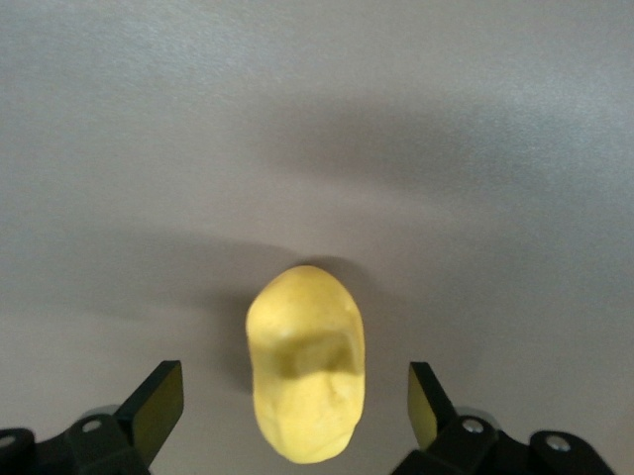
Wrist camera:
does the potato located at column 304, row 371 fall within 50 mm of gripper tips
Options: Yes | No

Yes

